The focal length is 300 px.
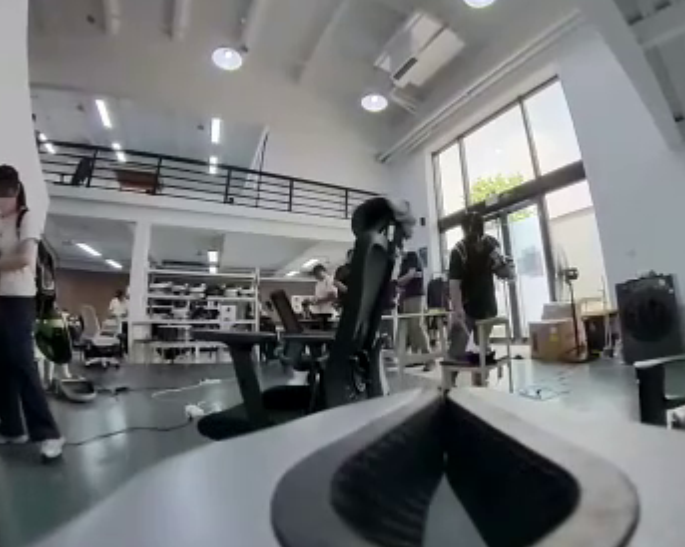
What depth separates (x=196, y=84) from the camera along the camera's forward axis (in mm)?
5713

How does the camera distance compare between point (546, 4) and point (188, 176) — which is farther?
point (188, 176)

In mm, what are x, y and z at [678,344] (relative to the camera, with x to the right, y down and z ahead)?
(3099, 817, 1705)

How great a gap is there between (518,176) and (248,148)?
6135 millimetres

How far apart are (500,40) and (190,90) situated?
6.18m

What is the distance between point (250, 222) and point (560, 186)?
550.5 centimetres

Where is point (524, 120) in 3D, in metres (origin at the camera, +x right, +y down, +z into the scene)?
(3.097, -2.771, 4.260)

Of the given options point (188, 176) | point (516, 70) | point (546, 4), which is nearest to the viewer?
point (546, 4)

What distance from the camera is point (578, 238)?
3.49 m

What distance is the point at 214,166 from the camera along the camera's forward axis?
5.71 meters

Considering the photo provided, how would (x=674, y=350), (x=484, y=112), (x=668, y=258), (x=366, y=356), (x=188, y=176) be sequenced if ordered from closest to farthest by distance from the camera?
(x=366, y=356)
(x=674, y=350)
(x=668, y=258)
(x=484, y=112)
(x=188, y=176)

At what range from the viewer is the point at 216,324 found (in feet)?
19.17

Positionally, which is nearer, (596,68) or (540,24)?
(596,68)

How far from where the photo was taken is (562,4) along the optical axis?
2.70m

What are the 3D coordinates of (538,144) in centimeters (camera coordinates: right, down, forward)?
(319.6, -221.0, 404.5)

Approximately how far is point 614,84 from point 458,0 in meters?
2.96

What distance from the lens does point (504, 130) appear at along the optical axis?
15.453 ft

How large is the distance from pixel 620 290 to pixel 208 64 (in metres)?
8.00

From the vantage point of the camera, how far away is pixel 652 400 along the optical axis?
246mm

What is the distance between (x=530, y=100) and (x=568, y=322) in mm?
4025

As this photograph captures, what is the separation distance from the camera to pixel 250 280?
6.14 meters

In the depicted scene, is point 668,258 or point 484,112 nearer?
point 668,258

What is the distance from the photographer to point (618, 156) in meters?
2.58
